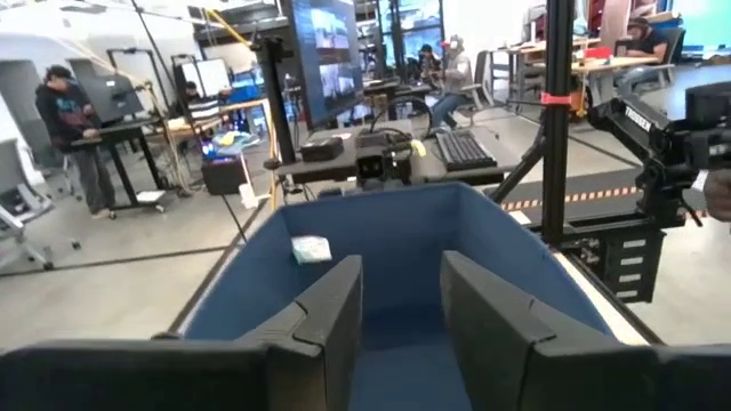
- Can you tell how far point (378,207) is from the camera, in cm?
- 48.6 cm.
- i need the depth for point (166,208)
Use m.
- 3.979 m.
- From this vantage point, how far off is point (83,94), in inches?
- 134.0 in.
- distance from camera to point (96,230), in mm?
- 3679 mm.
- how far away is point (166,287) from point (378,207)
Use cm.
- 255.6 cm.
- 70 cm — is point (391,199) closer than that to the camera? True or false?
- True.
